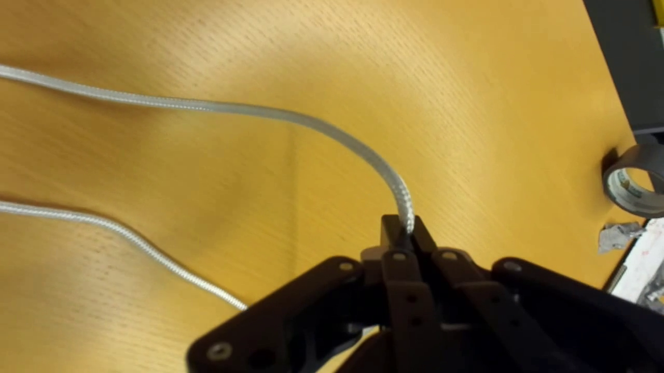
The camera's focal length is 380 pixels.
How far away from the viewer does the spot at pixel (303, 161) sit (meters)?
0.30 meters
how far the spot at pixel (564, 261) from the spot at pixel (152, 255)
[meters]
0.53 meters
What distance separates the spot at pixel (224, 216) from the camera (meters)?
0.28 meters
Is the spot at pixel (564, 261) in front of the spot at pixel (191, 125), as seen from the camera?
no
